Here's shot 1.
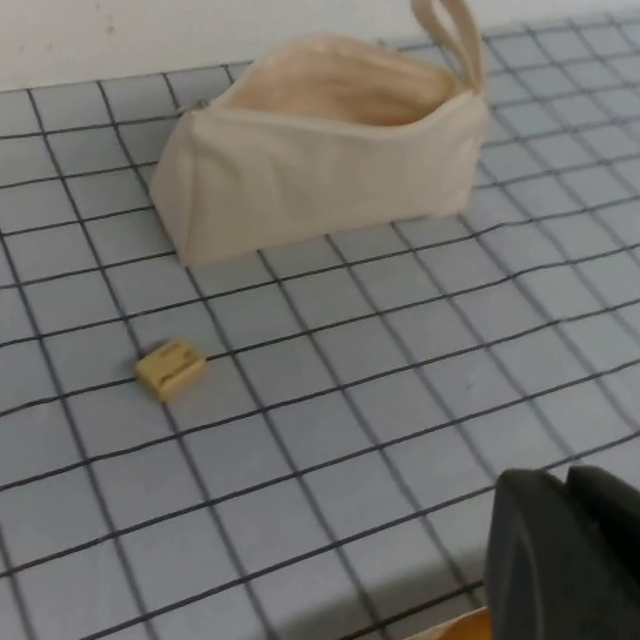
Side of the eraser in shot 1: left.
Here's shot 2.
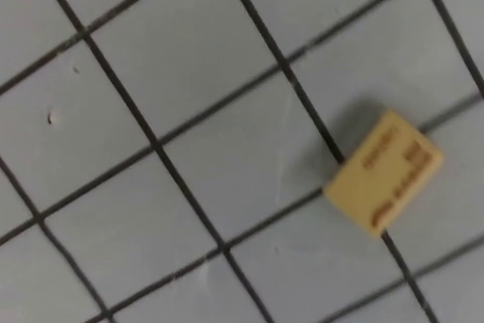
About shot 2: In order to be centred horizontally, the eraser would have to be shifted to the left.
